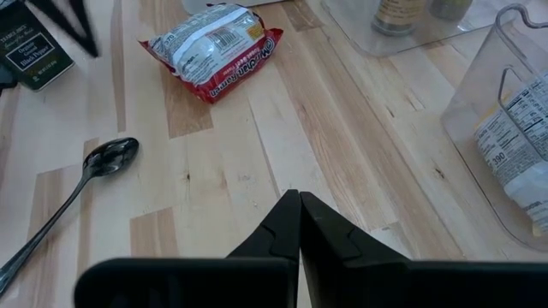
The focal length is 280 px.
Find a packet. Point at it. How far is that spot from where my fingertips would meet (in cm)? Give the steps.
Where the fingertips would meet: pixel (301, 203), depth ≈ 10.9 cm
Packet: pixel (217, 47), depth ≈ 29.3 cm
Forward = object depth - fingertip depth = 29.3 - 10.9 = 18.4 cm
Right of the fingertips ≈ -7.0 cm
Down from the fingertips ≈ -13.4 cm
Straight-line distance = sqrt(forward^2 + right^2 + down^2) = sqrt(18.4^2 + (-7.0)^2 + (-13.4)^2) = 23.8 cm
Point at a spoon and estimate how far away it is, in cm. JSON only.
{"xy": [111, 157], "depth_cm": 26.2}
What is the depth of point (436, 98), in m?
0.297
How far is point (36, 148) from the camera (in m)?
0.284
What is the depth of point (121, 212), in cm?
24.6
